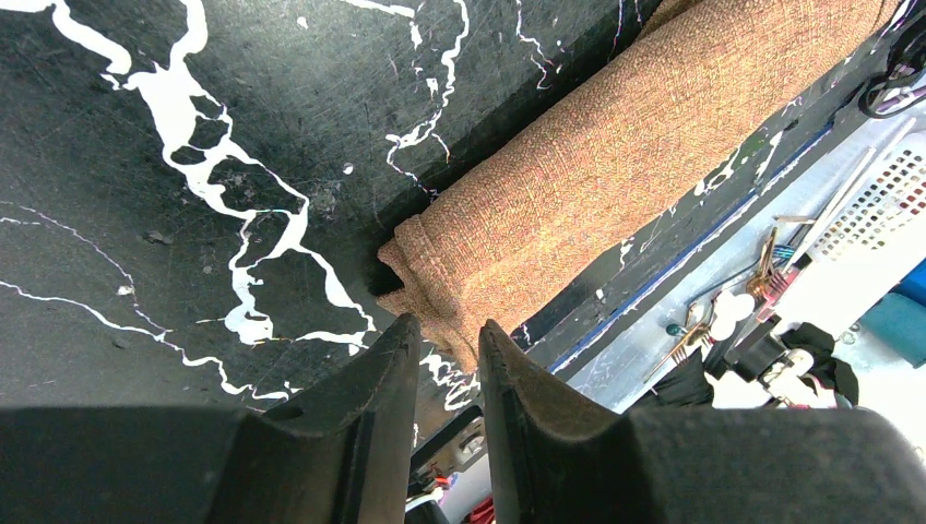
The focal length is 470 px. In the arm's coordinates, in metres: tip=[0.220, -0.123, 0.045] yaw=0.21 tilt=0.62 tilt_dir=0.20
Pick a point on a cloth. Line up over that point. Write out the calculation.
Cloth: pixel (631, 139)
Where the gripper would land: (434, 307)
Gap right in the image ≈ 0.072 m
Gap up in the image ≈ 0.039 m
Image right, in the arm's axes = (cos(yaw), sin(yaw)) = (cos(0.21), sin(0.21)) = (0.978, 0.208)
Image up, in the arm's axes = (-sin(yaw), cos(yaw)) = (-0.208, 0.978)
Move = gap right × image right + gap up × image up = 0.072 × (0.978, 0.208) + 0.039 × (-0.208, 0.978) = (0.062, 0.053) m
Target = tip + move = (0.220, -0.123) + (0.062, 0.053) = (0.282, -0.070) m
Length of the move = √(0.062² + 0.053²) = 0.082 m
Lined up before the move (within 0.02 m)? 0.082 ≥ 0.02, so no
